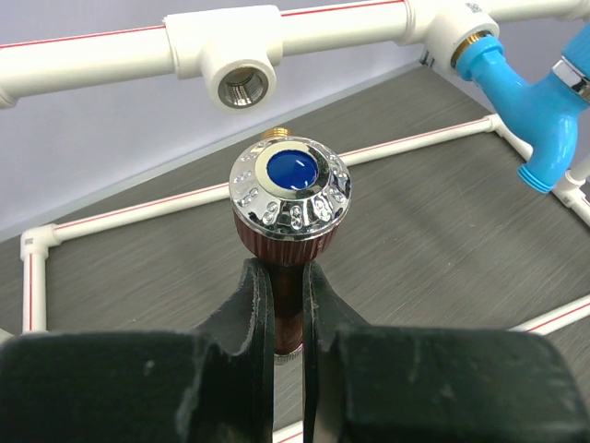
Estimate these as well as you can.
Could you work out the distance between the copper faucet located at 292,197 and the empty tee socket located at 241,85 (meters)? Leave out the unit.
0.122
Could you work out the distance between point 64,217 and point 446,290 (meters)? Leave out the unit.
0.619
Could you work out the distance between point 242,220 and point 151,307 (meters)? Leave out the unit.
0.459
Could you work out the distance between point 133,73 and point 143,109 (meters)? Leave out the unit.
0.421
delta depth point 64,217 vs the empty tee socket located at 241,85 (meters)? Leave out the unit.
0.385
